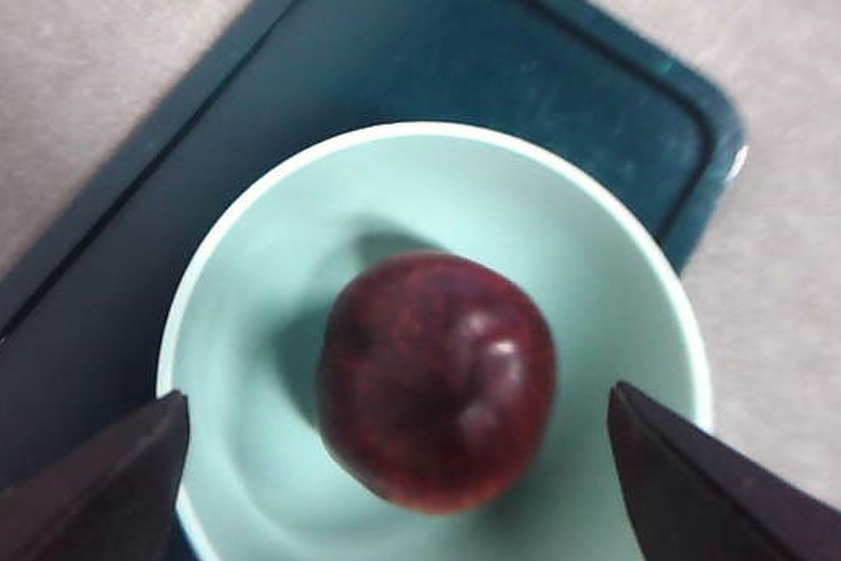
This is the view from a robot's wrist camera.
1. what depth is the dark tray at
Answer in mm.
257
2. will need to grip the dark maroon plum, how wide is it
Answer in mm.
56
